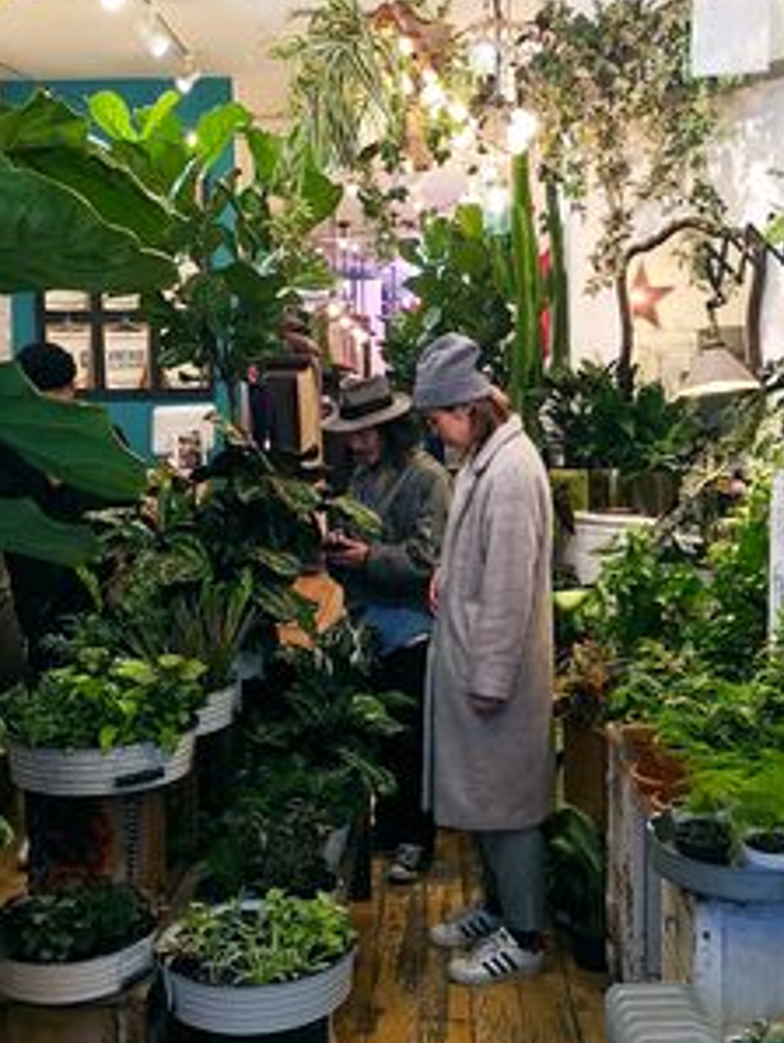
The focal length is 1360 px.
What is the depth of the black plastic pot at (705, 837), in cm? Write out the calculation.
Endpoints: (674, 840), (731, 840)
Real size ≈ 10.0 cm
Size in pixels = 731 - 674 = 57 px
Depth = focal length · real size / size in pixels = 1360 · 10.0 / 57 = 238.6 cm
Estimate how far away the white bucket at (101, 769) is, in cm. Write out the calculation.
Endpoints: (11, 775), (193, 761)
Real size ≈ 38.6 cm
Size in pixels = √((193 - 11)² + (775 - 761)²) = 183 px
Depth = focal length · real size / size in pixels = 1360 · 38.6 / 183 = 286.9 cm
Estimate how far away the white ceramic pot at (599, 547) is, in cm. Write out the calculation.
Endpoints: (580, 585), (653, 517)
Real size ≈ 36.0 cm
Size in pixels = √((653 - 580)² + (585 - 517)²) = 100 px
Depth = focal length · real size / size in pixels = 1360 · 36.0 / 100 = 489.6 cm
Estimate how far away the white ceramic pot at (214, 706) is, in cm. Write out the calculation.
Endpoints: (236, 682), (197, 738)
Real size ≈ 16.6 cm
Size in pixels = √((236 - 197)² + (738 - 682)²) = 68 px
Depth = focal length · real size / size in pixels = 1360 · 16.6 / 68 = 332.0 cm
